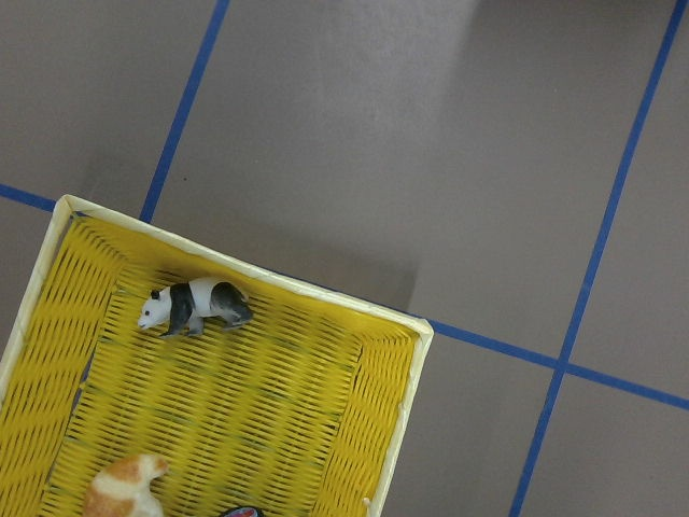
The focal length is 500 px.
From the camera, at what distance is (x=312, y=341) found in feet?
1.410

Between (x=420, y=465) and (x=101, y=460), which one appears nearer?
(x=101, y=460)

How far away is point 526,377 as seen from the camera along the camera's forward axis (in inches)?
18.26

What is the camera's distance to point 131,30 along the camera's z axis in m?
0.419

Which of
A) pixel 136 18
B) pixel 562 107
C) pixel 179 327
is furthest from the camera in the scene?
pixel 562 107

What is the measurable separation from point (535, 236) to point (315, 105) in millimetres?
235

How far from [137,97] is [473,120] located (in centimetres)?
29.6

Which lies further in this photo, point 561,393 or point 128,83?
point 561,393

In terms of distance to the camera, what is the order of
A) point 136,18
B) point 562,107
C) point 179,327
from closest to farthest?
point 179,327 → point 136,18 → point 562,107

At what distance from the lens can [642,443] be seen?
479 millimetres

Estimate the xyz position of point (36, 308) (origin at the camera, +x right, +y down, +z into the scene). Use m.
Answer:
(-0.217, 0.036, 0.349)

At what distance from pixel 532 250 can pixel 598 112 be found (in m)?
0.146

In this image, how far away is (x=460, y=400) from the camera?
45.5 cm

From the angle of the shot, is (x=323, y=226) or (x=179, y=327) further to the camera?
(x=323, y=226)

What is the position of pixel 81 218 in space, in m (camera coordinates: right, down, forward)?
(-0.190, -0.028, 0.358)

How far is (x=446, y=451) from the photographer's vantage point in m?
0.454

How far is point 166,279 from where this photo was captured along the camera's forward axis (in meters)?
0.418

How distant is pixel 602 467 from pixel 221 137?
1.540ft

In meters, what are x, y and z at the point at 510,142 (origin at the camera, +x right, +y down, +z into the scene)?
(0.154, -0.106, 0.460)

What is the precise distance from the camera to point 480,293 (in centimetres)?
45.8

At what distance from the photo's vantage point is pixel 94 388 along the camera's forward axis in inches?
15.98

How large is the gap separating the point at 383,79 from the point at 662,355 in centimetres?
37.7

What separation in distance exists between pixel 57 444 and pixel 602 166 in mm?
535
